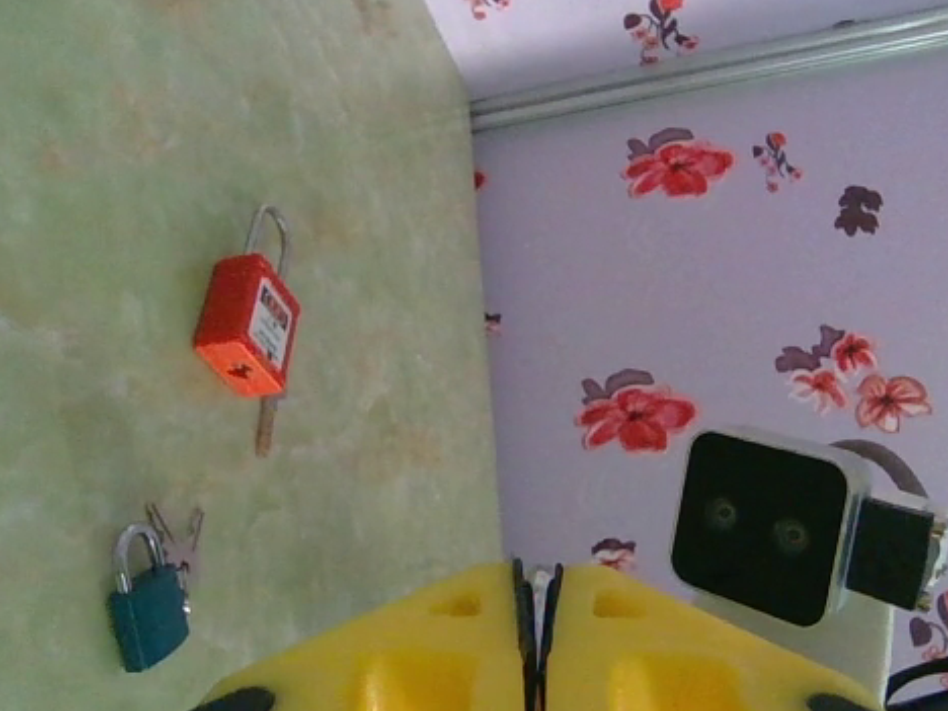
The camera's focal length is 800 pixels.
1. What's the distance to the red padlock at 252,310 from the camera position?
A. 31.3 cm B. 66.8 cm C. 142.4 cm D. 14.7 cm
A
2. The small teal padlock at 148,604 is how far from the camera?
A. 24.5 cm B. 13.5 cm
A
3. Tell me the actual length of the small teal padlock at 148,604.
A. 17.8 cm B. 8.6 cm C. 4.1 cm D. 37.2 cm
C
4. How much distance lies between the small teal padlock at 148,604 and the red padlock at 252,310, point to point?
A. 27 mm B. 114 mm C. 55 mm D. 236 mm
B
